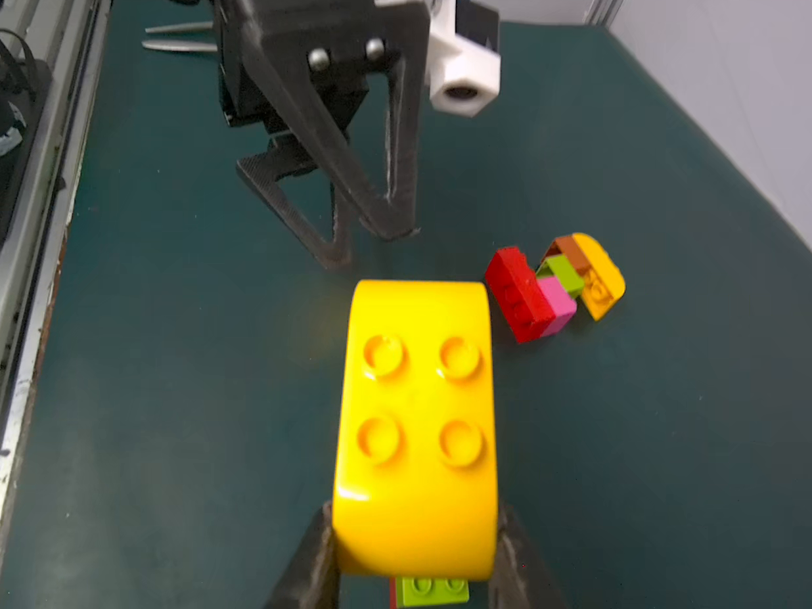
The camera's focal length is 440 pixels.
The yellow round-topped lego brick at 416,427 is located 25 mm from the end effector's fingertips.
